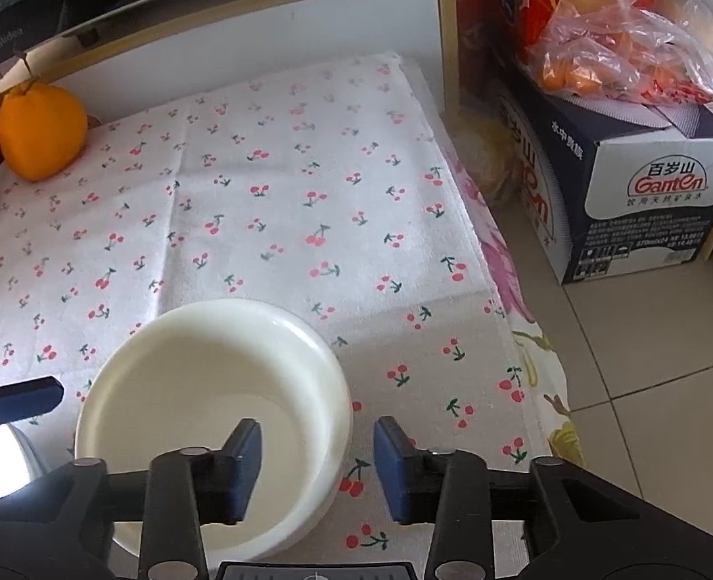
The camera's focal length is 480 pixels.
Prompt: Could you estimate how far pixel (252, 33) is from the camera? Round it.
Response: About 44 cm

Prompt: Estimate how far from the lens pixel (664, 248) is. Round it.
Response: About 60 cm

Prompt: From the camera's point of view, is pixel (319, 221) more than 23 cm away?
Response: Yes

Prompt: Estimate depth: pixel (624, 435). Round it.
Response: About 51 cm

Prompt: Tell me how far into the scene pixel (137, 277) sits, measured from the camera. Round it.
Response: About 31 cm

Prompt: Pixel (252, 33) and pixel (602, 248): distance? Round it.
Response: About 49 cm

